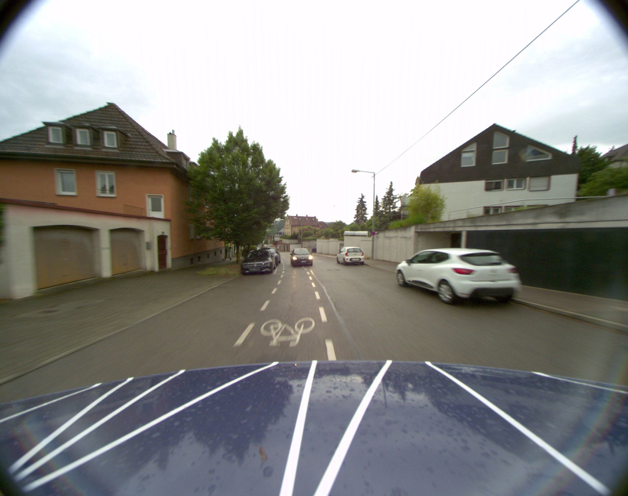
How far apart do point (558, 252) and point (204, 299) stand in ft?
38.1

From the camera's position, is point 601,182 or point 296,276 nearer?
point 296,276

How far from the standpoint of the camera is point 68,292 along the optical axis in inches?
296

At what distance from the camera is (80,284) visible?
8357mm

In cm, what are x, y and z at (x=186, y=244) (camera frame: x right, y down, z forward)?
(-942, -47, 1615)

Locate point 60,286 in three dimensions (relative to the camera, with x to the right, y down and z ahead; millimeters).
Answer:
(-8830, 1257, 7651)

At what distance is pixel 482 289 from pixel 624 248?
154 inches

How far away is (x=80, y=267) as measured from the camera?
8392mm

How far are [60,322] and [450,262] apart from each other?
9.63 m

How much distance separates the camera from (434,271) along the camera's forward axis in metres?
6.26

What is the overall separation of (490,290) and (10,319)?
11.5m

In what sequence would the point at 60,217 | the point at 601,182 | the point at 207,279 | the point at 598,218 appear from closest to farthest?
1. the point at 598,218
2. the point at 60,217
3. the point at 207,279
4. the point at 601,182

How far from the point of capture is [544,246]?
725 cm

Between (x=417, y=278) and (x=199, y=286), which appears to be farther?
(x=199, y=286)

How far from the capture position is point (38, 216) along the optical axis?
6.78 m

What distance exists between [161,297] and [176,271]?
7.75 meters

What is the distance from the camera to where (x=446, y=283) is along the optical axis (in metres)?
5.64

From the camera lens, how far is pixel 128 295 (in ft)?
25.4

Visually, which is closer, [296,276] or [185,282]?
[185,282]

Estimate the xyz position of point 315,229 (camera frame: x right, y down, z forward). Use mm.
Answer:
(159, -7191, 74667)

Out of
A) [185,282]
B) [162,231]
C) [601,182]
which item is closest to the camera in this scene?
[185,282]

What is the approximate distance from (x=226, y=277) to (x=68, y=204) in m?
10.3

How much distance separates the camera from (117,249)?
10.3 metres
